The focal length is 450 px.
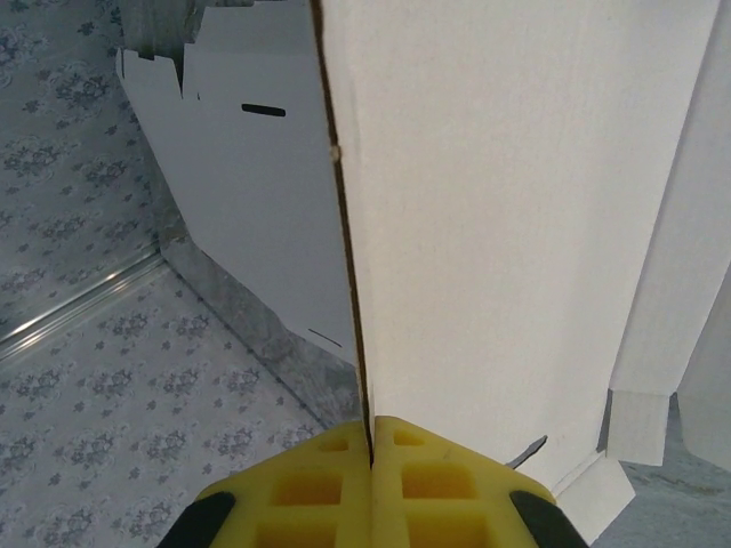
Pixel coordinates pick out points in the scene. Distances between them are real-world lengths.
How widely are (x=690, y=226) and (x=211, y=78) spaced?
0.876 ft

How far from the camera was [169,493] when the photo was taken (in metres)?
0.559

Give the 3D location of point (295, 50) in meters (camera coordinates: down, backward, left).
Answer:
(-0.117, -0.231, 0.037)

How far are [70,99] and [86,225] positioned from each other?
18.2 cm

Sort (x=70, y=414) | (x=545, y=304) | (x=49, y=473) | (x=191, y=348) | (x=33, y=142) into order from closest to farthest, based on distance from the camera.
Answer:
(x=545, y=304) < (x=33, y=142) < (x=49, y=473) < (x=70, y=414) < (x=191, y=348)

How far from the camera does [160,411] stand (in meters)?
0.604

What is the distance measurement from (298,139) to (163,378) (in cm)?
50.0

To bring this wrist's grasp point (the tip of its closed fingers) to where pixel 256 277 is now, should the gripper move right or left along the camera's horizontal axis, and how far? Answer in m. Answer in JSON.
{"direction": "left", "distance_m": 0.104}

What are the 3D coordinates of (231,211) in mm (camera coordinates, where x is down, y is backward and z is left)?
(-53, -376, 115)

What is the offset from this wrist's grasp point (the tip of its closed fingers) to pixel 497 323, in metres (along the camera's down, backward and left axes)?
(-0.021, -0.034, -0.036)

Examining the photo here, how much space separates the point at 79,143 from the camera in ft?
1.528

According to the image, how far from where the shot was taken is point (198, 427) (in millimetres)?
608

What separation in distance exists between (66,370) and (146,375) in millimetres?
100

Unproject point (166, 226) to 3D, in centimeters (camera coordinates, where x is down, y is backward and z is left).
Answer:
(-6.3, -58.5, 26.4)

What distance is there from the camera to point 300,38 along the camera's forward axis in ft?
0.758

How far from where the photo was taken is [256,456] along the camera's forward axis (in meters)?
0.610

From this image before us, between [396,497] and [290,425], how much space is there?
0.621 meters

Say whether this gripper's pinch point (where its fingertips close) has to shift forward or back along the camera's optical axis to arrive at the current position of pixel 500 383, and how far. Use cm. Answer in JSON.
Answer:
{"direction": "forward", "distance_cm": 4.7}

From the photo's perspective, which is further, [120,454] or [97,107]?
[120,454]

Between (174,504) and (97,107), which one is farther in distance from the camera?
(174,504)

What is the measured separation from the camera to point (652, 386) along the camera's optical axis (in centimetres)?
18.5

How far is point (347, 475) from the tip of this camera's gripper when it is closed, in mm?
25

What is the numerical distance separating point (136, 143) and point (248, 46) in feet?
1.112

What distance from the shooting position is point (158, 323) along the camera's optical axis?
66.5 centimetres

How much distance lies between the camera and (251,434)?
24.52 inches

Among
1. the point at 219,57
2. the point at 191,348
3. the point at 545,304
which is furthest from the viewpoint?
the point at 191,348
